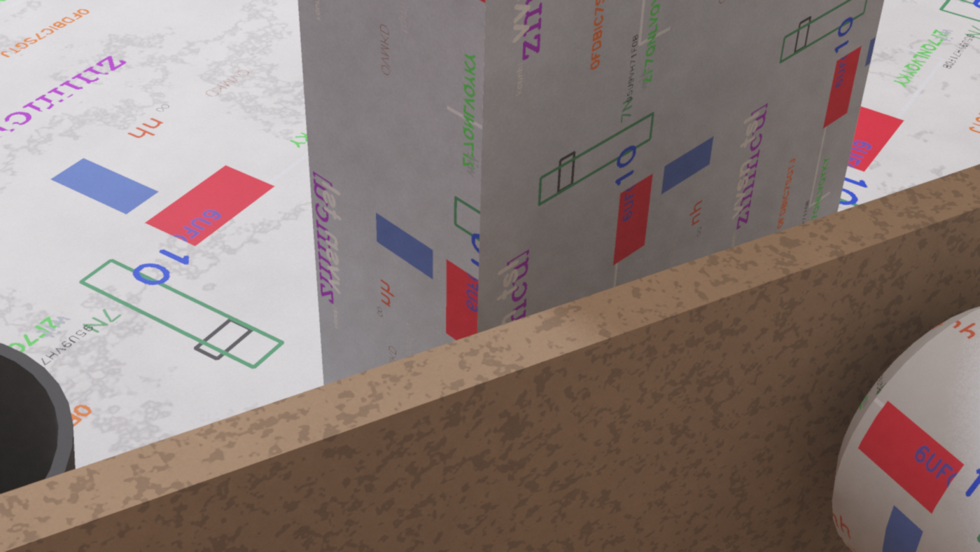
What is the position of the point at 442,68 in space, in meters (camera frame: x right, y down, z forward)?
(-0.011, -0.046, 0.317)

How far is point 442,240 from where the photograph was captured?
347 mm

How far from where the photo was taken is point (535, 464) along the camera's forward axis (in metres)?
0.30

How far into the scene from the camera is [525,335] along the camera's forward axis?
285 millimetres

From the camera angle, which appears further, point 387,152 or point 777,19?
point 777,19

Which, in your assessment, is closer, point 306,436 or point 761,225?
point 306,436

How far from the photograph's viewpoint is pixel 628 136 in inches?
14.24

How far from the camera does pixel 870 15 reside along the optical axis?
0.43 m

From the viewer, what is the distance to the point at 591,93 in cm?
34.0

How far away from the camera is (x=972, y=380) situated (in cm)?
29.8

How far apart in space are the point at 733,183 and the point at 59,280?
8.92 inches

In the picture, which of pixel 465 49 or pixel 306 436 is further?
pixel 465 49

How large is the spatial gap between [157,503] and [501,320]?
0.420 feet

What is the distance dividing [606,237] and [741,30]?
0.213 ft

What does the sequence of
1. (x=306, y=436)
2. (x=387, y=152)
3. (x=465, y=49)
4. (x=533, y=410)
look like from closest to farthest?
1. (x=306, y=436)
2. (x=533, y=410)
3. (x=465, y=49)
4. (x=387, y=152)

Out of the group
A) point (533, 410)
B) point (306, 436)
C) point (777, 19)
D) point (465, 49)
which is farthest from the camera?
point (777, 19)

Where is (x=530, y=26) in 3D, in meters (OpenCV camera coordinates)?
(0.009, -0.054, 0.311)

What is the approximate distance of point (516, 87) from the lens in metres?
0.32

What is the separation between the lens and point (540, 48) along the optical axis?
12.49 inches

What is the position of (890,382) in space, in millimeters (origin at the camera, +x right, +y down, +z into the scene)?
(86, 23, 308)

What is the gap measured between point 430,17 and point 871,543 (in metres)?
0.15

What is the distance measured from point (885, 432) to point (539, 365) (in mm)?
81

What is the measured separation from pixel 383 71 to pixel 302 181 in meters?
0.20
